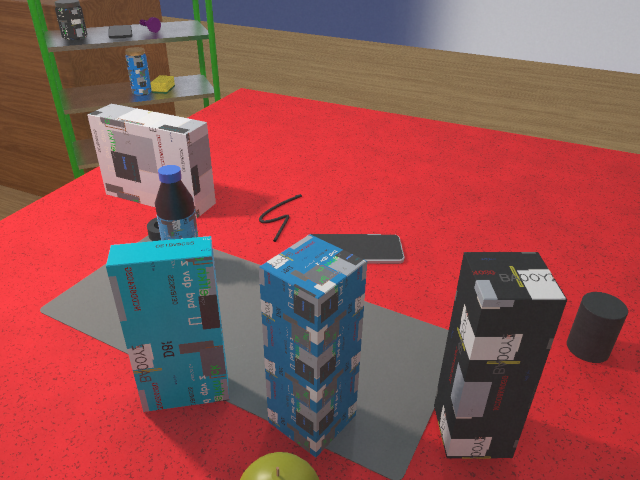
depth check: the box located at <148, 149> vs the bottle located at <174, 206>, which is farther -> The box.
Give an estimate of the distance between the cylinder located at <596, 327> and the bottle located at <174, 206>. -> 55.6 cm.
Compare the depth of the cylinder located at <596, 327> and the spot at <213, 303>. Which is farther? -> The cylinder located at <596, 327>.
